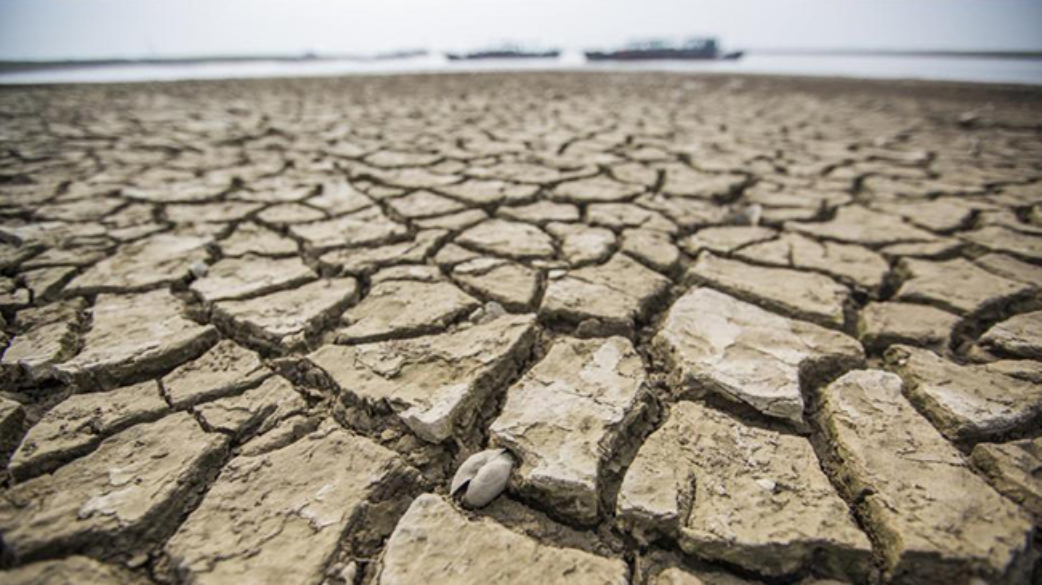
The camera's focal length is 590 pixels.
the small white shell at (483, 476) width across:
1.7 inches
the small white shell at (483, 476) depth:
20.5 inches
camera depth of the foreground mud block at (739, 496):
20.1 inches
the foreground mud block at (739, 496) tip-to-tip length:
8.5 inches
